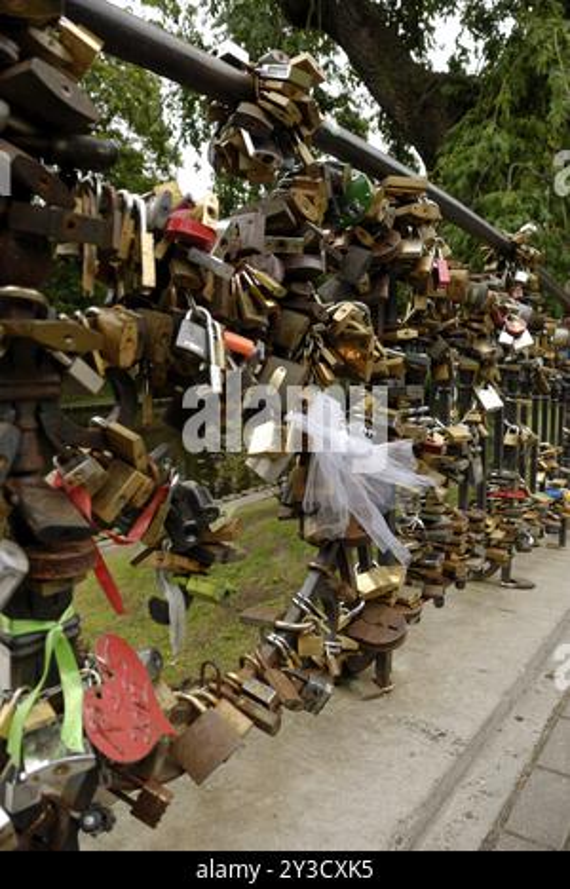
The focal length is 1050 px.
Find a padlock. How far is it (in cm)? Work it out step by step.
Pixel: (145, 247)
Endpoints: (139, 198), (149, 289)
Size in the image = √((149 − 139)² + (289 − 198)²) = 92 px
True size ≈ 6.9 cm
Distance from the camera = focal length × true size / size in the image = 1050 × 6.9 / 92 = 78.8 cm
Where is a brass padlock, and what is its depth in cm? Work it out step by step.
Pixel: (118, 337)
Endpoints: (111, 308), (130, 367)
Size in the image = √((130 − 111)² + (367 − 308)²) = 62 px
True size ≈ 4.6 cm
Distance from the camera = focal length × true size / size in the image = 1050 × 4.6 / 62 = 77.9 cm
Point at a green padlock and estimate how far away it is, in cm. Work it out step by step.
Pixel: (356, 200)
Endpoints: (348, 226), (361, 173)
Size in the image = √((361 − 348)² + (226 − 173)²) = 55 px
True size ≈ 5.9 cm
Distance from the camera = focal length × true size / size in the image = 1050 × 5.9 / 55 = 112.6 cm
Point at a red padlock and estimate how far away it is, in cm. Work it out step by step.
Pixel: (124, 705)
Endpoints: (111, 635), (133, 762)
Size in the image = √((133 − 111)² + (762 − 635)²) = 129 px
True size ≈ 10.1 cm
Distance from the camera = focal length × true size / size in the image = 1050 × 10.1 / 129 = 82.2 cm
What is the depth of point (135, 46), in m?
0.83
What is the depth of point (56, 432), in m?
0.77
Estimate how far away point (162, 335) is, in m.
0.81
